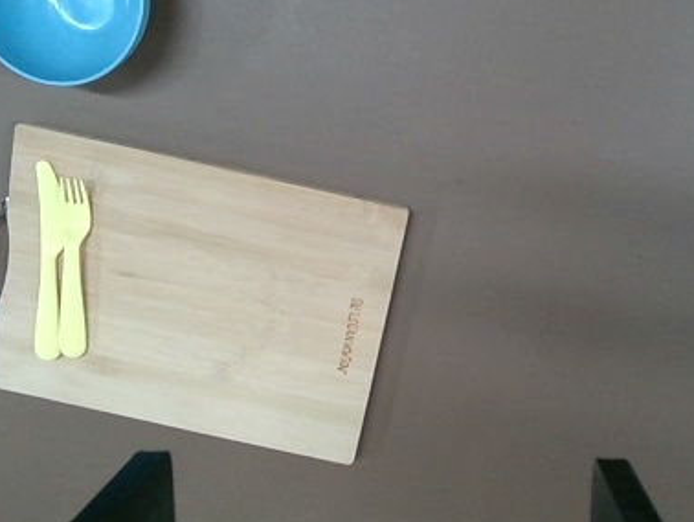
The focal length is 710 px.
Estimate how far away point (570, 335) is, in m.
0.624
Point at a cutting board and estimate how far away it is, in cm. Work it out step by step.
Position in the image: (235, 285)
Edges: (10, 256), (381, 337)
Apparent size = √((381 − 10)² + (337 − 256)²) = 380 px
True size ≈ 32.4 cm
Depth = focal length × true size ÷ apparent size = 710 × 32.4 ÷ 380 = 60.5 cm
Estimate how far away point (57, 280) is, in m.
0.600
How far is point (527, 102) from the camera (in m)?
0.582
